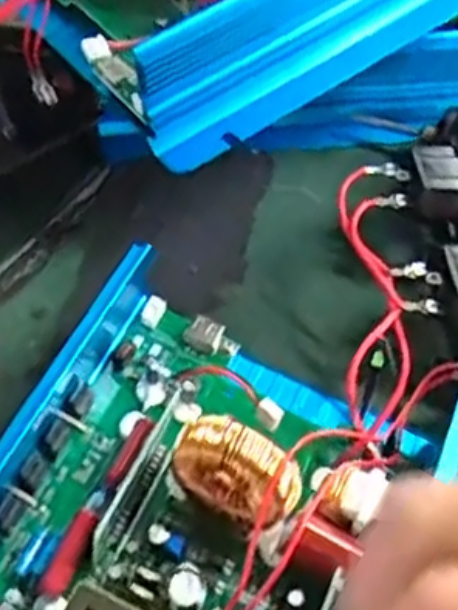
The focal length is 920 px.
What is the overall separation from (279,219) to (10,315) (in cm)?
13.2

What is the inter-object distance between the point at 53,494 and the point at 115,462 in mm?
24

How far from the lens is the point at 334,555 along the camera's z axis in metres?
0.306

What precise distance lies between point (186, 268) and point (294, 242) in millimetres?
53

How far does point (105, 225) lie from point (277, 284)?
83mm

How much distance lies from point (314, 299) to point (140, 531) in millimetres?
134

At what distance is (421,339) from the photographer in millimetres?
402

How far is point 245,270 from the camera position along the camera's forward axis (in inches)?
16.30

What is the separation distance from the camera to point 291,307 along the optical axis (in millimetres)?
408

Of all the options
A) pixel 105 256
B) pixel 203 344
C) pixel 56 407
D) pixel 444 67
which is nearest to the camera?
pixel 56 407

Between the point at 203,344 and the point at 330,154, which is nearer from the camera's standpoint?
the point at 203,344

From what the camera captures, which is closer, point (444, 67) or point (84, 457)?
point (84, 457)

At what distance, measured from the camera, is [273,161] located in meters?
0.450

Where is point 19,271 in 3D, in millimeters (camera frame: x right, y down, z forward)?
(-93, -15, 407)

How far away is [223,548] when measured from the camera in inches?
12.97

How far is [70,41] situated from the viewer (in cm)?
41.5

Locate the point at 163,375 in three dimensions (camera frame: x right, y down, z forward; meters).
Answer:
(-0.025, 0.027, 0.358)

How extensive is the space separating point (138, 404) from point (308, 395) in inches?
2.79

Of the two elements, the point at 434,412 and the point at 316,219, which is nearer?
the point at 434,412

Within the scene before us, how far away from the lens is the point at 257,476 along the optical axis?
302mm

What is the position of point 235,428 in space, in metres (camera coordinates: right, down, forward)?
(0.002, 0.040, 0.310)

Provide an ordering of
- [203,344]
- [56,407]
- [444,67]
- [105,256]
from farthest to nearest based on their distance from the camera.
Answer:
[444,67], [105,256], [203,344], [56,407]

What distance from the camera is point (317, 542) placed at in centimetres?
30.8
